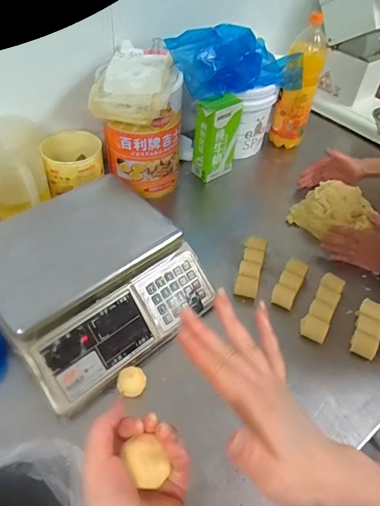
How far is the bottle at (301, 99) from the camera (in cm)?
101.7
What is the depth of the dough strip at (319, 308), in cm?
73.6
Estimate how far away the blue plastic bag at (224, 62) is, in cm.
88.0
